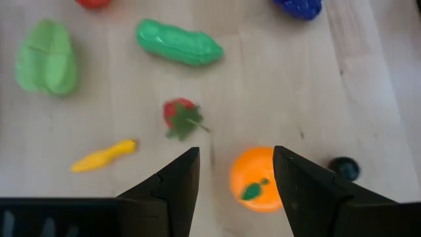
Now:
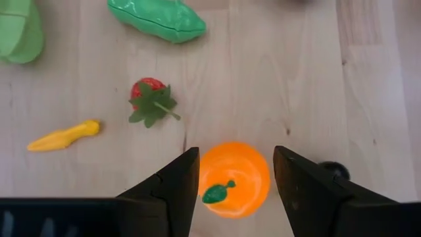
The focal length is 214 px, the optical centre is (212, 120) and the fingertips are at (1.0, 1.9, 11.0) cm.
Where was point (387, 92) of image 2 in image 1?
[381, 94]
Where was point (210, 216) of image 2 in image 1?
[242, 215]
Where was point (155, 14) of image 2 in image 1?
[179, 43]
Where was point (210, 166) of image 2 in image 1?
[245, 168]
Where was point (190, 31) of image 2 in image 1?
[210, 56]
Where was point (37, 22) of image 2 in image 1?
[73, 57]
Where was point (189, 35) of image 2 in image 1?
[209, 60]
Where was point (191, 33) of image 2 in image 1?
[210, 58]
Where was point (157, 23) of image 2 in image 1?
[182, 51]
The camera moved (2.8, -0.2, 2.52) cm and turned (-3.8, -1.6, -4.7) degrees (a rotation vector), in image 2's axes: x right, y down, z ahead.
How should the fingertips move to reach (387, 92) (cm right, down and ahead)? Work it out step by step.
Same point in image 1: (381, 94)
Lens distortion: small
With the camera's turn undone = (381, 94) rotated by (3.8, 1.6, 4.7) degrees = (395, 93)
Disparity in x = 395 - 387 = 8 px, too small to triangulate
Depth ≈ 17.8 cm
Right of the camera ≈ 14.8 cm
Down from the camera ≈ -2.4 cm
Offset = (right, down, depth) - fingertips = (14.8, -2.4, 17.8) - (1.0, 1.9, 11.0) = (13.8, -4.3, 6.8) cm
Would the fingertips close on that exact spot? no
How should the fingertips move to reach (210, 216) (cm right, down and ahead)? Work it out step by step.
Same point in image 1: (242, 215)
Lens distortion: small
With the camera's turn undone = (242, 215) rotated by (3.8, 1.6, 4.7) degrees = (240, 201)
Disparity in x = 240 - 210 = 30 px
Pixels from centre = 240 - 212 = 28 px
Depth = (focal length · move right - pixels from centre · move ahead) / disparity = (214 · 2.8 - 28 · 2.52) / 30 = (599.2 - 70.56) / 30 = 528.64 / 30 = 17.6 cm
Right of the camera = (x - centre x) · depth / focal length = (210 - 212) · 17.6 / 214 = -0.2 cm
Down from the camera = (y - centre y) · depth / focal length = (216 - 120) · 17.6 / 214 = 7.9 cm
Offset = (right, down, depth) - fingertips = (-0.2, 7.9, 17.6) - (1.0, 1.9, 11.0) = (-1.2, 6.0, 6.6) cm
Would the fingertips close on that exact spot? no
